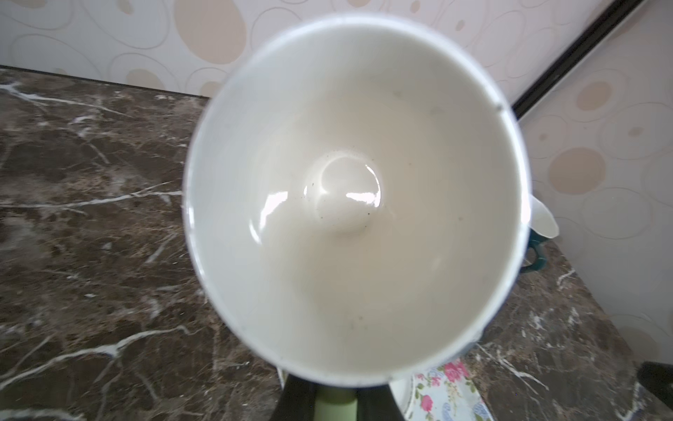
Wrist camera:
Give me the depth of point 145,365. Reply in plain English.
=> The image puts point 145,365 at a depth of 220 mm.
Give me the depth of point 90,14. Reply in plain English.
=> The image puts point 90,14 at a depth of 335 mm.
Give me the depth of point 562,173. Reply in plain English.
=> The image puts point 562,173 at a depth of 584 mm.
Give me the depth of point 564,224. Reply in plain English.
=> The image puts point 564,224 at a depth of 581 mm.
Give me the depth of point 62,179. Reply in plain English.
=> The image puts point 62,179 at a depth of 281 mm.
Give me the depth of point 117,236. Reply in plain English.
=> The image puts point 117,236 at a depth of 268 mm.
From where this photo was taken, how far away is point 543,155? Reply in plain English.
=> Point 543,155 appears at a camera distance of 620 mm.
